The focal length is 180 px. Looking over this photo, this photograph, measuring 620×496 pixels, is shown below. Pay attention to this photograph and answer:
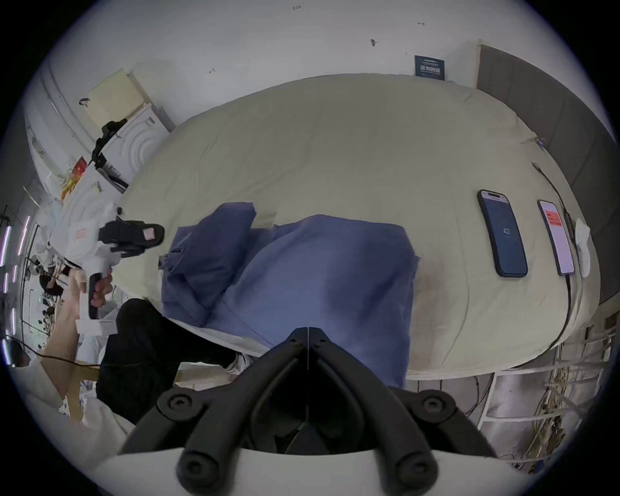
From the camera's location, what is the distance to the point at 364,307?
0.525 ft

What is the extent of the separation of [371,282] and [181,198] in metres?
0.479

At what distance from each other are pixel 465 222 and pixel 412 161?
0.462ft

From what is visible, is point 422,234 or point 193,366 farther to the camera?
point 193,366

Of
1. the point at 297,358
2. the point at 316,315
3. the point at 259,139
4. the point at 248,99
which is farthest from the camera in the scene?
the point at 248,99

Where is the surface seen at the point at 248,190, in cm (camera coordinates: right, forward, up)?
(-11.7, 32.7, 11.1)

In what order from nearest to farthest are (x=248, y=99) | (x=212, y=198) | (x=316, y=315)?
1. (x=316, y=315)
2. (x=212, y=198)
3. (x=248, y=99)

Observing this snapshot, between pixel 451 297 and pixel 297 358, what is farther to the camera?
pixel 451 297

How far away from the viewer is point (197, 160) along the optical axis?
468 millimetres

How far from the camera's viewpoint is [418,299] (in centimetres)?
18.6

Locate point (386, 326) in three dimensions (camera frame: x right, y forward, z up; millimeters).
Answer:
(68, 145, -69)

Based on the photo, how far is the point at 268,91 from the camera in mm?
703

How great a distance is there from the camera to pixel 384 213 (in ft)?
0.794

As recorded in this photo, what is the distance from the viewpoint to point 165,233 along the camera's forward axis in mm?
347

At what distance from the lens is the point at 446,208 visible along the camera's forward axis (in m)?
0.222

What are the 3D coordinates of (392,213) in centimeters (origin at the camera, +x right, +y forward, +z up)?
(11.6, 23.9, 4.9)

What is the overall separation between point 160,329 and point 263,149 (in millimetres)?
493

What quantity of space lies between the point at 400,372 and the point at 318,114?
55.6 cm

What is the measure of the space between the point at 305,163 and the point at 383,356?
324 mm

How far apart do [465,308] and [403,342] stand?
0.375 feet

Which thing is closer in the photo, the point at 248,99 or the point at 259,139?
the point at 259,139

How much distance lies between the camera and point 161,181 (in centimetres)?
49.8

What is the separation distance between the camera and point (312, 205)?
0.899 ft
